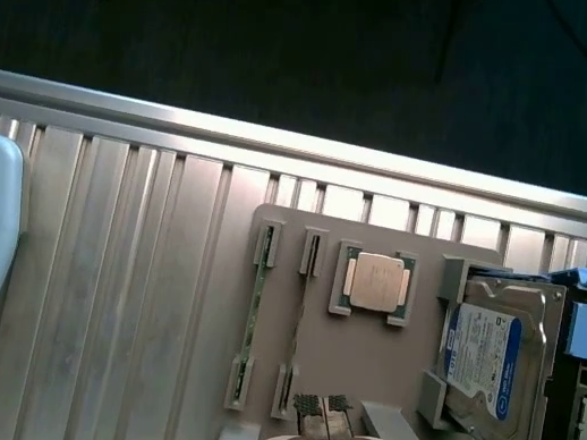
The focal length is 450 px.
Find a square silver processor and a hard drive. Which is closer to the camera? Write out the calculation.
Square silver processor: at (375, 276), depth ≈ 35.0 cm
Hard drive: at (496, 356), depth ≈ 26.7 cm
Comparison: 26.7 < 35.0
Closer: hard drive
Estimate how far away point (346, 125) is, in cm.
122.9
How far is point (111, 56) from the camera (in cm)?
120.5
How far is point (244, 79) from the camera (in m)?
1.222
